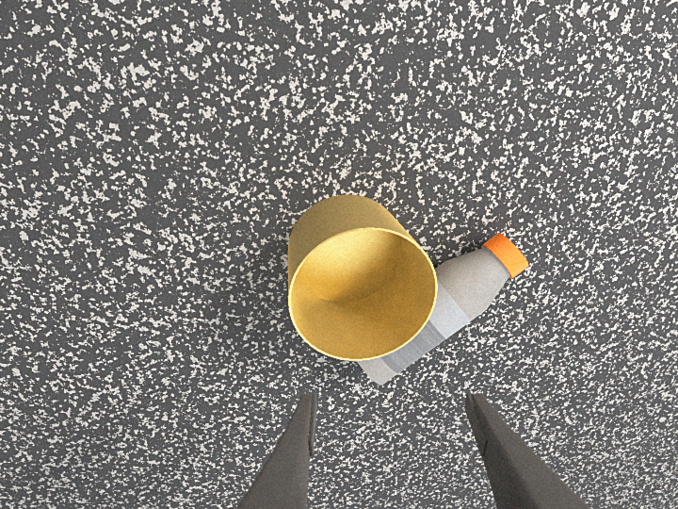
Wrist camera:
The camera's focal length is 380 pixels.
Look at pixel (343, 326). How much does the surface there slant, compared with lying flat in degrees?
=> Around 90 degrees
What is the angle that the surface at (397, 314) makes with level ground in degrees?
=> Around 90 degrees
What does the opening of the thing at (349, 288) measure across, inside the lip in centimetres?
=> Around 8.0 centimetres
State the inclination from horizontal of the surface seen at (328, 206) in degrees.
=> Around 89 degrees
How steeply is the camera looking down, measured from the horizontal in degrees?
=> Around 66 degrees
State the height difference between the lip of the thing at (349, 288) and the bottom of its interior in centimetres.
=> Around 6.5 centimetres
